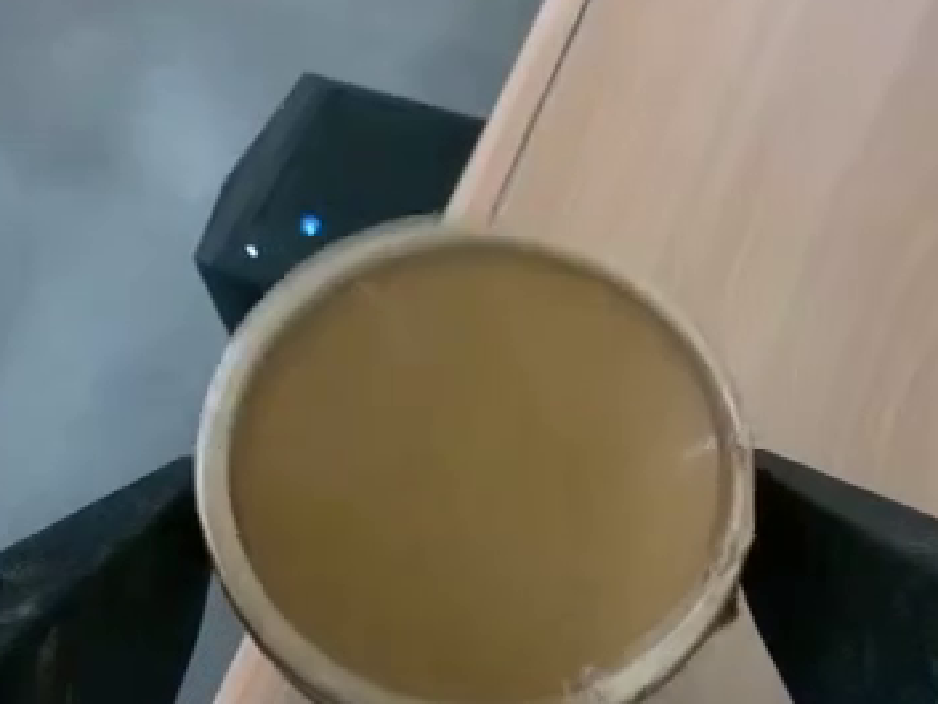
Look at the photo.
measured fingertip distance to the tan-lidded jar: 15 mm
